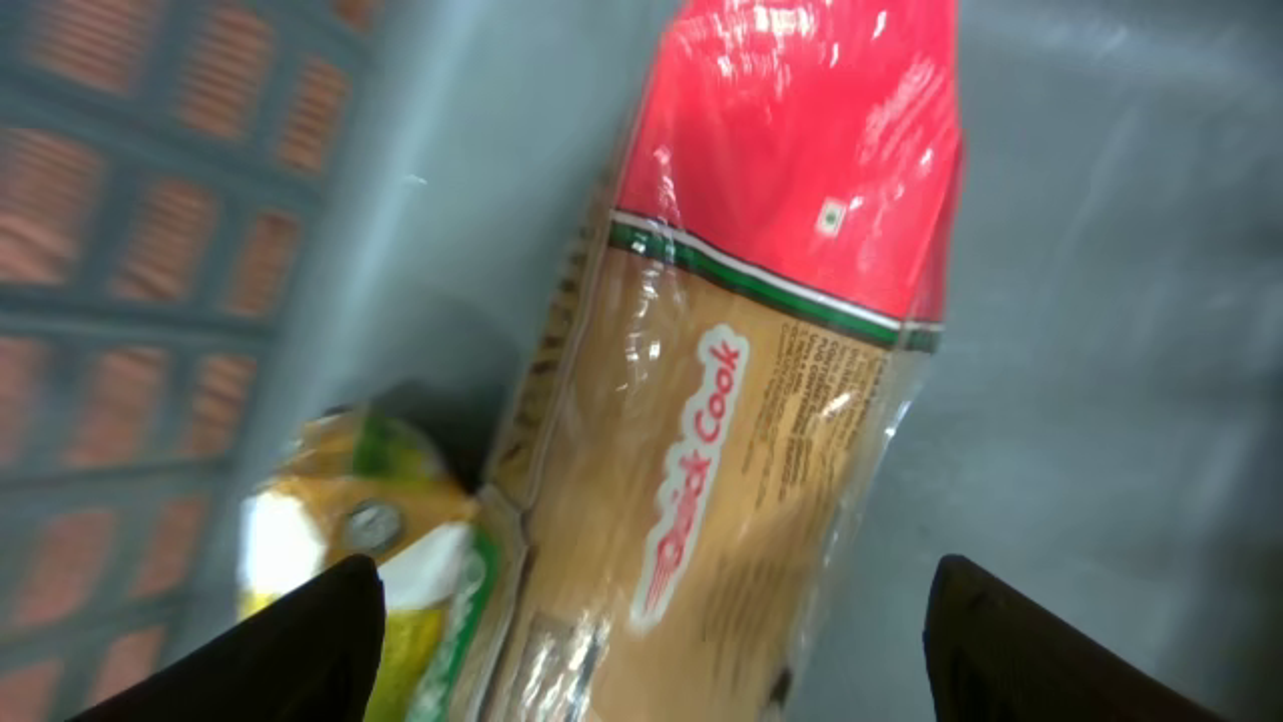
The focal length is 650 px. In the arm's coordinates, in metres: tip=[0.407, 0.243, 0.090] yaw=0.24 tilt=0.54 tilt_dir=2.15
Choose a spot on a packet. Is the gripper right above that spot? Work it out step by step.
Packet: at (363, 498)
Spot straight below the gripper: (652, 571)
Offset right in the image: about -0.058 m
Offset up in the image: about 0.009 m
Image right, in the arm's axes = (cos(yaw), sin(yaw)) = (cos(0.24), sin(0.24)) = (0.971, 0.238)
Image up, in the arm's axes = (-sin(yaw), cos(yaw)) = (-0.238, 0.971)
Move = offset right * image right + offset up * image up = -0.058 * (0.971, 0.238) + 0.009 * (-0.238, 0.971) = (-0.058, -0.005) m
New position = tip + move = (0.407, 0.243) + (-0.058, -0.005) = (0.349, 0.238) m
Distance to move = sqrt((-0.058)^2 + (-0.005)^2) = 0.058 m
Lined up (within 0.02 m)? 0.058 >= 0.02, so no
